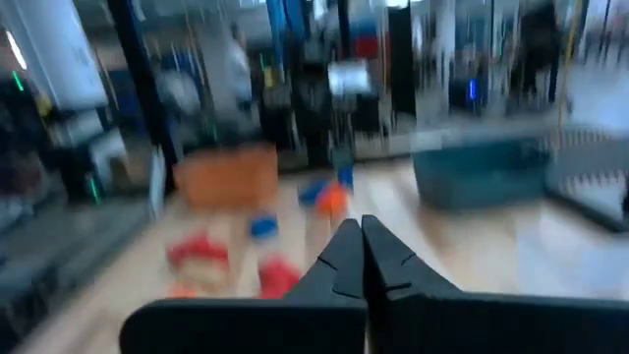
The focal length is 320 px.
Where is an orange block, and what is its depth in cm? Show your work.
Location: (330, 206)
Edge pixels: (317, 200), (347, 200)
Span in pixels = 347 − 317 = 30 px
Physical span ≈ 5.6 cm
Depth = focal length × physical span / span in pixels = 320 × 5.6 / 30 = 59.7 cm
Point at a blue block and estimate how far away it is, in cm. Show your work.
Location: (262, 226)
Edge pixels: (250, 227), (277, 227)
Span in pixels = 277 − 250 = 27 px
Physical span ≈ 4.5 cm
Depth = focal length × physical span / span in pixels = 320 × 4.5 / 27 = 53.3 cm
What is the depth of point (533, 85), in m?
4.121
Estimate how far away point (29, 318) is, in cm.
38.6
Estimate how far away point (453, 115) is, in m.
4.486
